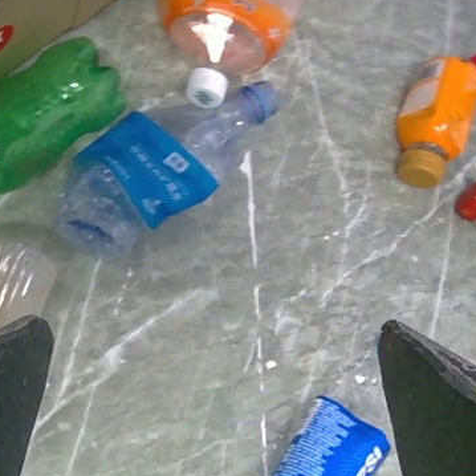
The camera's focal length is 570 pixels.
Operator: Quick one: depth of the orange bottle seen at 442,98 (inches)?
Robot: 20.1 inches
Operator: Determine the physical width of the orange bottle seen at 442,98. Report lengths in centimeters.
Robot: 6.5 centimeters
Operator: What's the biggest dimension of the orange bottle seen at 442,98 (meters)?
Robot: 0.125 meters
